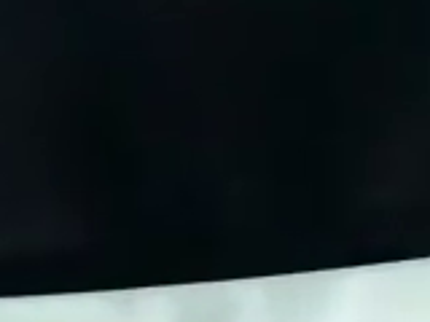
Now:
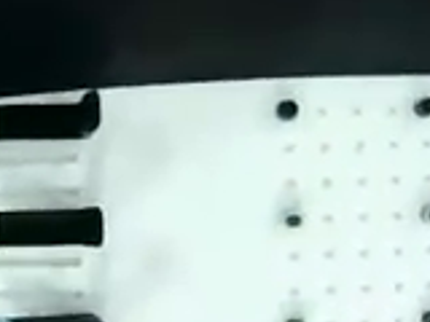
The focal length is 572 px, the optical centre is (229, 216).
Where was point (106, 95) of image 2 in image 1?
out of view
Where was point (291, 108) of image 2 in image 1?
out of view
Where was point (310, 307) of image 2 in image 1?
out of view
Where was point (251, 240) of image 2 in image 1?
out of view
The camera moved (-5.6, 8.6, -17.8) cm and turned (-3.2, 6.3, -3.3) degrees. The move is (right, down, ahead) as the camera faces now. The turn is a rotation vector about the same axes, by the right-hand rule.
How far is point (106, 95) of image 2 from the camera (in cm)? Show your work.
Same point in image 1: out of view, so can't triangulate
Estimated depth ≈ 31.9 cm
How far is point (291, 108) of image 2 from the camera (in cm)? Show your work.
Same point in image 1: out of view, so can't triangulate
Estimated depth ≈ 30.5 cm
